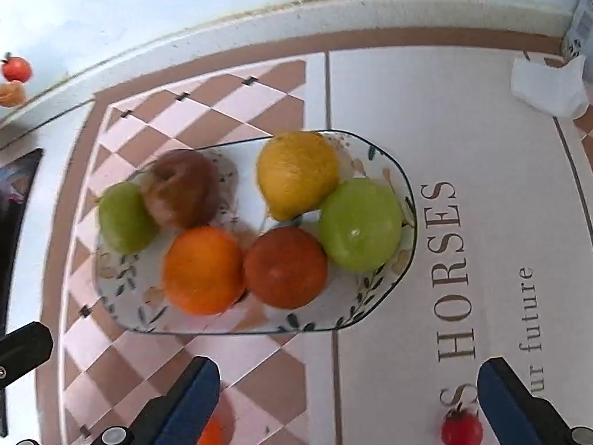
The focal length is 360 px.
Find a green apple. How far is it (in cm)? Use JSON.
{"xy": [360, 219], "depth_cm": 22.3}
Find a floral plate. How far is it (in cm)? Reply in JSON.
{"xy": [125, 279], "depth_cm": 27.8}
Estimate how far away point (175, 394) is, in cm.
8.9
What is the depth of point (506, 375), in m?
0.098
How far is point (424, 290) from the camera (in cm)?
26.5
